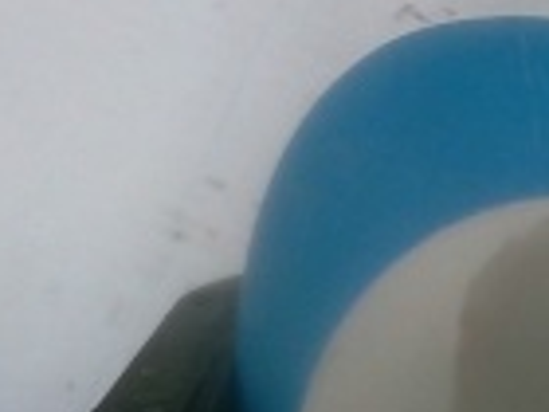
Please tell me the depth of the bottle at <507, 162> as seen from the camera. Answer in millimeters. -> 70 millimetres
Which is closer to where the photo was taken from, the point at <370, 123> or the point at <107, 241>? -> The point at <370, 123>
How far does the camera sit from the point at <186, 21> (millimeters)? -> 437 millimetres
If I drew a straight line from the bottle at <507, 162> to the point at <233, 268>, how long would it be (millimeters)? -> 358 millimetres
